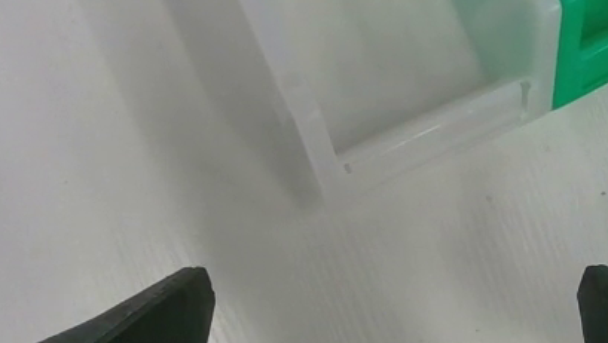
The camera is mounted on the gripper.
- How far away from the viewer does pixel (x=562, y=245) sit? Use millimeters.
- ~330 millimeters
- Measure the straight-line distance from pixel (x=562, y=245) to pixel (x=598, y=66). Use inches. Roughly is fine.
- ~4 inches
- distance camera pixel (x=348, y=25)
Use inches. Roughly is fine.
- ~13 inches
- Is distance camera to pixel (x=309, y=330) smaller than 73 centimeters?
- Yep
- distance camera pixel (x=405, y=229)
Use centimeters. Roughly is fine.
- ~33 centimeters
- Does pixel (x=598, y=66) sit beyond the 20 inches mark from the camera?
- Nope
